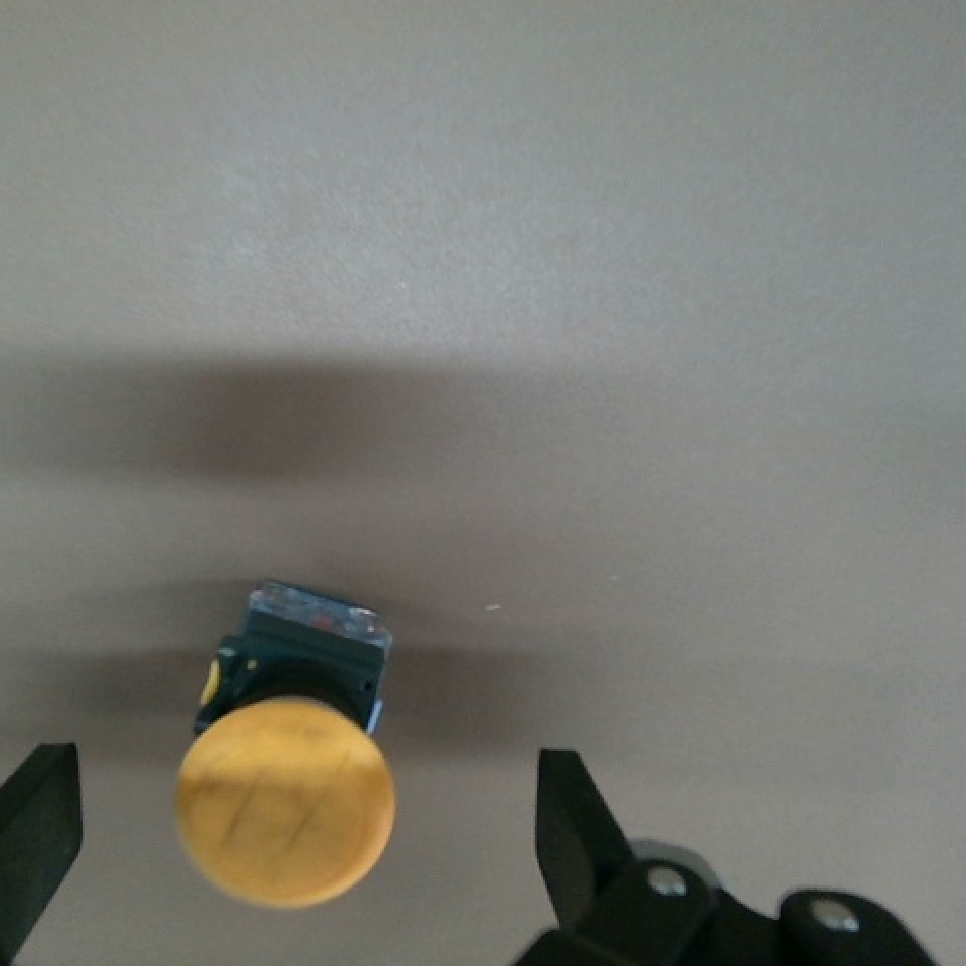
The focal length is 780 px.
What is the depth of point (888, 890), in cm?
22.9
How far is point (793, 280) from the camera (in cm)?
19.8
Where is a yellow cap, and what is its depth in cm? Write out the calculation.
Position in the image: (284, 793)
Edges: (176, 802), (395, 802)
Apparent span = 395 − 176 = 219 px
Actual span ≈ 3.8 cm
Depth = focal length × actual span / apparent span = 780 × 3.8 / 219 = 13.5 cm
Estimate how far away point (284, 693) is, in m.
0.150
